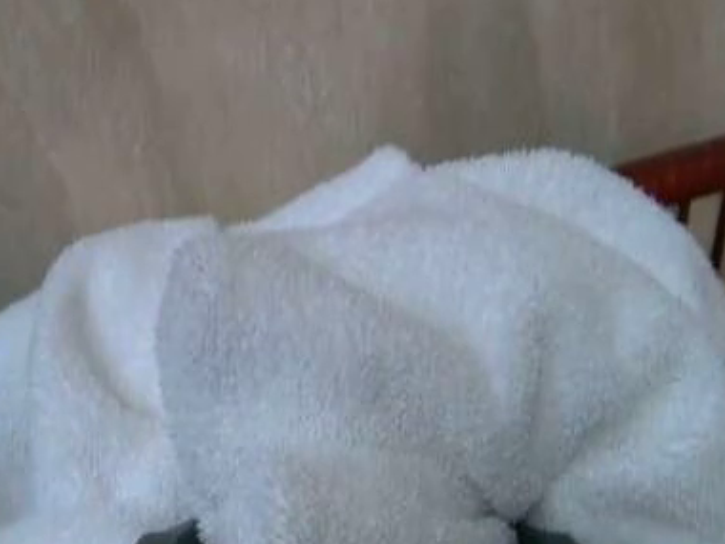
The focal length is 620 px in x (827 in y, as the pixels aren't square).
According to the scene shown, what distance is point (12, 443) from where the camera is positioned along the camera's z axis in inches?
9.84

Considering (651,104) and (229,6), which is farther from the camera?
(651,104)

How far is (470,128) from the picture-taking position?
0.995 feet

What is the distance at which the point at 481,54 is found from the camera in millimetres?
285

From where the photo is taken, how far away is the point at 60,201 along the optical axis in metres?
0.30

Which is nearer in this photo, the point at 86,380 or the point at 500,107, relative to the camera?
the point at 86,380

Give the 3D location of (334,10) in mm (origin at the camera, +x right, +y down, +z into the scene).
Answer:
(-12, -83, 268)

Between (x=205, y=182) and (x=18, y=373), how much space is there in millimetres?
108

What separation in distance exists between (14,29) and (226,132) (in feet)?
0.31

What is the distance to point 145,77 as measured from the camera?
27.2 cm

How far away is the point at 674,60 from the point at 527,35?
2.82 inches

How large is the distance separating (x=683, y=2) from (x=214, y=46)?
0.20 meters

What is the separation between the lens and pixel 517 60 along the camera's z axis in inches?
11.33

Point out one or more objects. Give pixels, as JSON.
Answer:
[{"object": "towel", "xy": [413, 342]}]

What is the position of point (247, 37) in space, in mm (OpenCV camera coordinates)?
(-50, -76, 269)

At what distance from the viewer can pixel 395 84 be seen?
28.7cm

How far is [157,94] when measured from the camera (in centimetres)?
27.6

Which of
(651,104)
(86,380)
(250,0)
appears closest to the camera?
(86,380)
